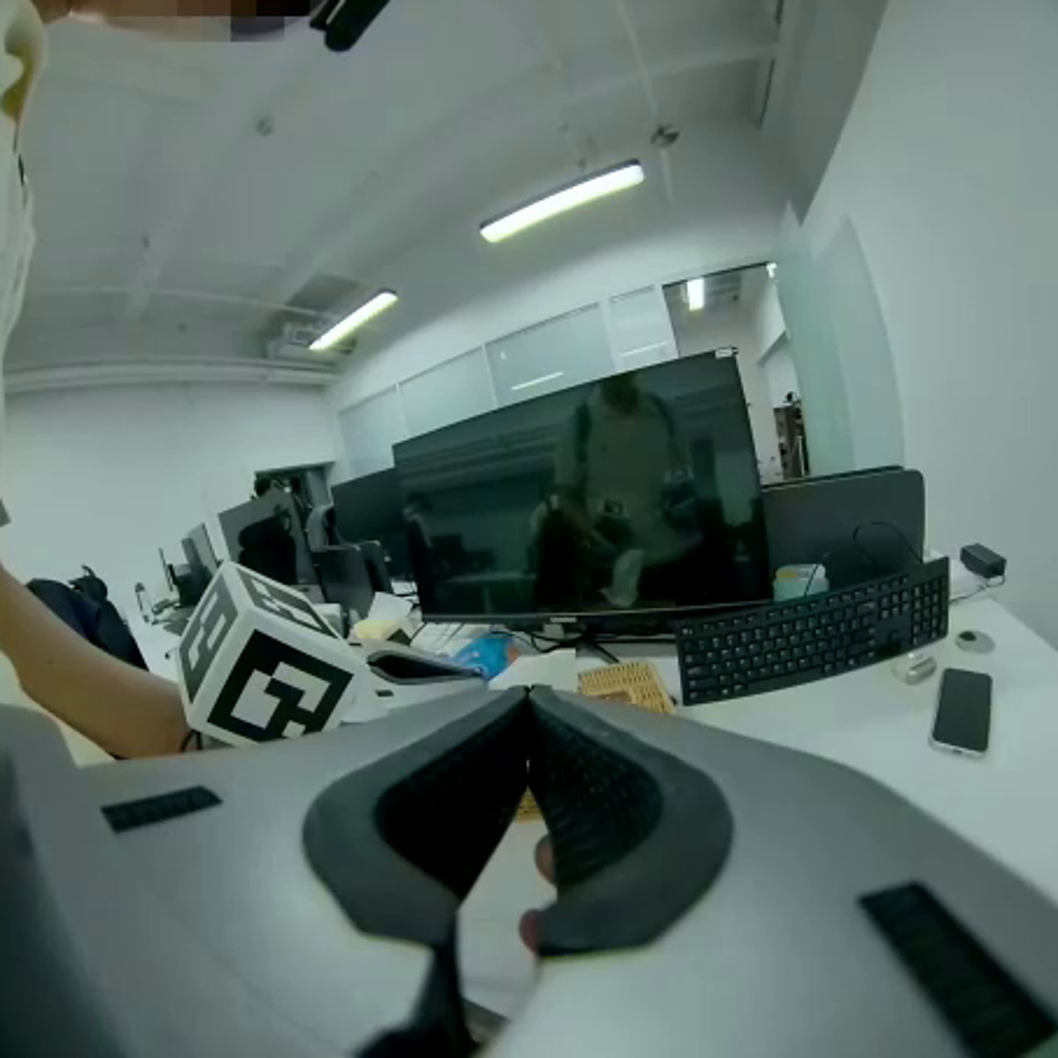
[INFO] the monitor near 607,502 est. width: 37.0 cm
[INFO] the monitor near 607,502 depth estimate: 50.2 cm
